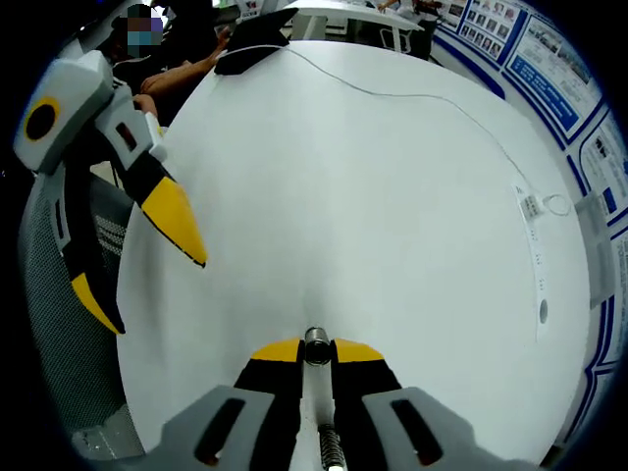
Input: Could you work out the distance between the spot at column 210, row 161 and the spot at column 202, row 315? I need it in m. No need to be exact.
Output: 0.17 m
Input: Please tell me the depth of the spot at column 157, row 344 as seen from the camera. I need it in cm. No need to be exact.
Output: 14 cm
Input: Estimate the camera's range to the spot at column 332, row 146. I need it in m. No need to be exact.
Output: 0.22 m
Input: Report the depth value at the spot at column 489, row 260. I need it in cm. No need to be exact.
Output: 18 cm
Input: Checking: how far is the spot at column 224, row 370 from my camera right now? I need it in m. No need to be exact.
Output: 0.14 m
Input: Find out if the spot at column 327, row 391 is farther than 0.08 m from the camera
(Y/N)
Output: Y
